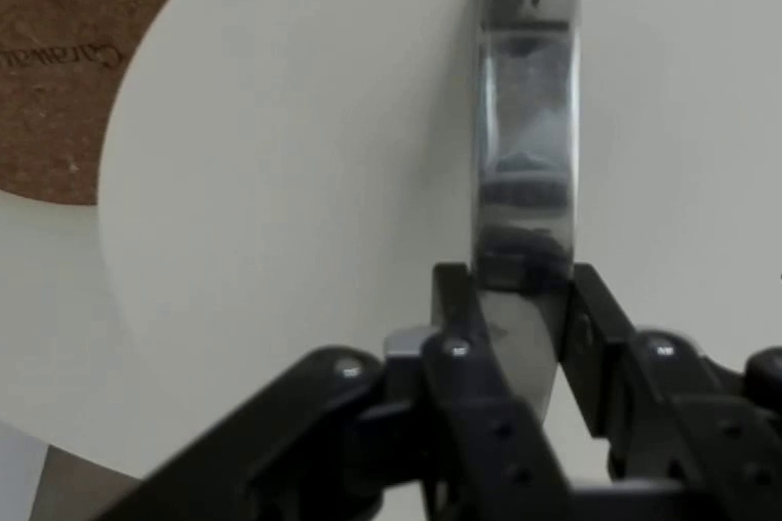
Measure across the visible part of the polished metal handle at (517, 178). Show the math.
Actual span ~ 2.2 cm
Opposite edges: (475, 178), (576, 180)
Apparent span = sqrt((576 - 475)**2 + (180 - 178)**2) = 101 px
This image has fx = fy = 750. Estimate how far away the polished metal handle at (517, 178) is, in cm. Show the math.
Distance = focal length * actual span / apparent span = 750 * 2.2 / 101 = 16.3 cm
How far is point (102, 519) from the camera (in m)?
0.088
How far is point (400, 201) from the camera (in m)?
0.193
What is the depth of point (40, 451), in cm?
149.4
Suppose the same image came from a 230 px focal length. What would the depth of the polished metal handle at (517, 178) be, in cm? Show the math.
Distance = focal length * actual span / apparent span = 230 * 2.2 / 101 = 5.0 cm
